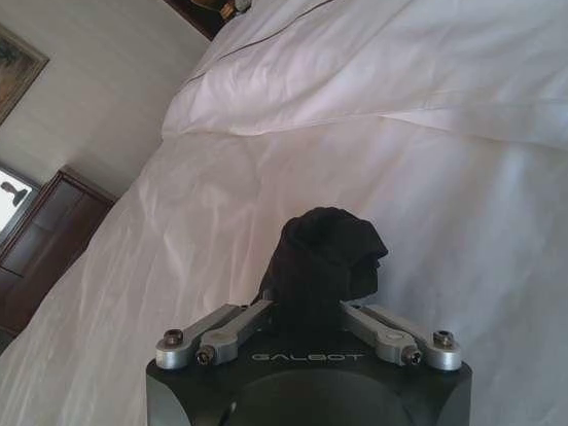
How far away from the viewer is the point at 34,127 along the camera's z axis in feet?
9.839

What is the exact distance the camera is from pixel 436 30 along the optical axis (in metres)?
0.335

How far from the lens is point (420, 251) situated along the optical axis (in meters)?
0.273

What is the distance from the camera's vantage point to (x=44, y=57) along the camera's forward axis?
293.8cm

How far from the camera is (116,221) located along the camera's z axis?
47.21 inches

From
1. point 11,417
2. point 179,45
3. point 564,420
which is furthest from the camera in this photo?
point 179,45

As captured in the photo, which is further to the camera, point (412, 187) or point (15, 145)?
point (15, 145)

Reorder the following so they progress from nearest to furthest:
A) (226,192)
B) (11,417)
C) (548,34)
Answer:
(548,34) < (226,192) < (11,417)

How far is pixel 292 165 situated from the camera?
0.472 metres

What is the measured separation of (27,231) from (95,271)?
2.083m

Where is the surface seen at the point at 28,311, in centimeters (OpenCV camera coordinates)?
(-178.4, 68.7, 276.5)

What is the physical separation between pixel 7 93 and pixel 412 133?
342.0 cm

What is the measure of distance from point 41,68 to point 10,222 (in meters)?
1.194

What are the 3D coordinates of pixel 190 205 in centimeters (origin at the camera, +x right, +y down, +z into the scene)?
(-16.2, -1.4, 69.7)

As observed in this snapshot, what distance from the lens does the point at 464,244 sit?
9.89 inches

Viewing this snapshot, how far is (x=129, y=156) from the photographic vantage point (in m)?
3.328

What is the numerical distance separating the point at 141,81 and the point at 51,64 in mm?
656

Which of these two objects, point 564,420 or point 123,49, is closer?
point 564,420

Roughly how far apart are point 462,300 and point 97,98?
11.341ft

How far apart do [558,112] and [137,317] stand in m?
0.578

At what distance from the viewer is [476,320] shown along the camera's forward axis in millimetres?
224

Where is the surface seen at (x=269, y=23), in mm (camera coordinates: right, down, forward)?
(-26, -327, 684)

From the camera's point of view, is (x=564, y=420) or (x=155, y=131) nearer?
(x=564, y=420)
